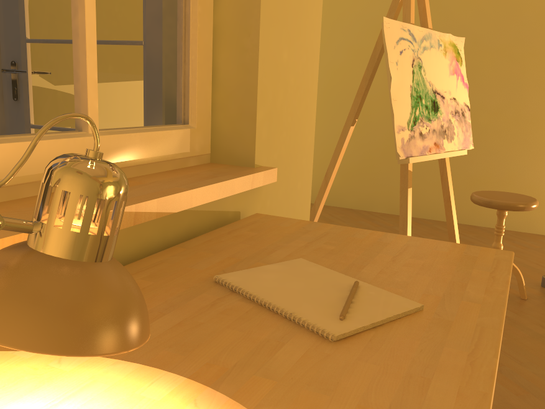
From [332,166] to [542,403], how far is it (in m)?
2.04

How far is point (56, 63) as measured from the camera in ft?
3.56

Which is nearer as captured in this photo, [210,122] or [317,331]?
[317,331]

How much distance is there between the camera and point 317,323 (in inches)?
31.6

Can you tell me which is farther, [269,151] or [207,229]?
[269,151]

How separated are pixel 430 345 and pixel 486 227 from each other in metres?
4.17

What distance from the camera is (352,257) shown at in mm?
1169

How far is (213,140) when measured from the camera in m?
1.61

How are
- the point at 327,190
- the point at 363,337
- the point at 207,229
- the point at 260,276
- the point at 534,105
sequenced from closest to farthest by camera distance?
1. the point at 363,337
2. the point at 260,276
3. the point at 207,229
4. the point at 327,190
5. the point at 534,105

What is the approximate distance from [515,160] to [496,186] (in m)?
0.26

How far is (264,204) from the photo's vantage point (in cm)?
166

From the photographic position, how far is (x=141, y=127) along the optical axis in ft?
4.33

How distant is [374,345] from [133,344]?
46cm

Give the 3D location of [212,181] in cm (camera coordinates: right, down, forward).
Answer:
(-14, -6, 132)

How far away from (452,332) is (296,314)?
234 mm

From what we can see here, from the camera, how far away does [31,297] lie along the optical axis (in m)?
0.35

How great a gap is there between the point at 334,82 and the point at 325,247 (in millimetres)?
3964

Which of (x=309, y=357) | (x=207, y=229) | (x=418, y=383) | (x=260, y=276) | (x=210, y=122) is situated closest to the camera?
(x=418, y=383)

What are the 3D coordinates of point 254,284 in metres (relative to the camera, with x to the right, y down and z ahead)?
(-0.03, 0.14, 0.95)

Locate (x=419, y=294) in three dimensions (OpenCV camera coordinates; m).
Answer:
(0.26, 0.16, 0.96)

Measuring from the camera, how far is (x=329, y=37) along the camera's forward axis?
493 centimetres

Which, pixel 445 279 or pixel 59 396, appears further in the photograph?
pixel 445 279

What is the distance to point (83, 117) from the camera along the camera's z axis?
388 millimetres
